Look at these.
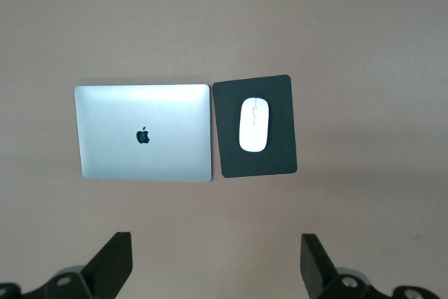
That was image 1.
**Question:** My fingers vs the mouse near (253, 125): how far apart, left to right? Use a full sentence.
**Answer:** For the fingers to line up with the mouse near (253, 125), the hand should shift 5.0 centimetres to the right.

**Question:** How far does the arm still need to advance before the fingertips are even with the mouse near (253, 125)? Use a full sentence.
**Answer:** The approach-axis offset between the TCP and the mouse near (253, 125) is 43.5 centimetres.

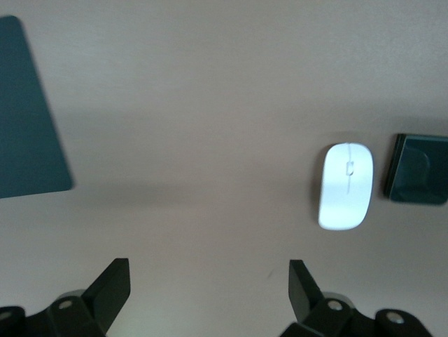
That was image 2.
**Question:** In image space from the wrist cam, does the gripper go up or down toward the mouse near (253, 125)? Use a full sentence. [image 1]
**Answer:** Judging by the wrist camera, the tool tip reaches alignment with the mouse near (253, 125) by moving up.

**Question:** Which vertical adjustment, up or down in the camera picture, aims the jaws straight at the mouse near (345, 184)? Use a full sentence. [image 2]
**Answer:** For the jaws to point directly at the mouse near (345, 184), the camera frame direction is up.

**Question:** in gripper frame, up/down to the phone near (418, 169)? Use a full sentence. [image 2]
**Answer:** In the gripper frame, the vertical correction needed to align with the phone near (418, 169) is 5.1 centimetres up.

